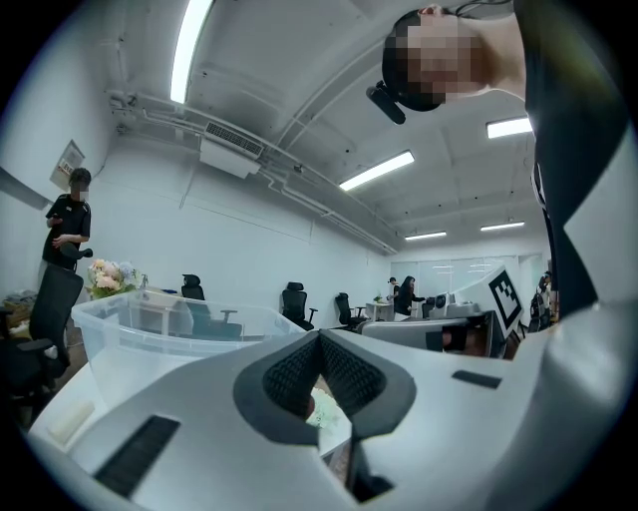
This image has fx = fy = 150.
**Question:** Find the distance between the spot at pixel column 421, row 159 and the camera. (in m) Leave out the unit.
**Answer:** 2.30

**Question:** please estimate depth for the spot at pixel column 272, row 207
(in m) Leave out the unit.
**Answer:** 2.87

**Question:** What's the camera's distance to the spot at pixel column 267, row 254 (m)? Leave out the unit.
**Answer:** 2.74

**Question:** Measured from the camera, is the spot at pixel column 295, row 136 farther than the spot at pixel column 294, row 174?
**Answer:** No

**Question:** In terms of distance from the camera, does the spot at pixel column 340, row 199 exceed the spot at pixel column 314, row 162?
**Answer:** Yes

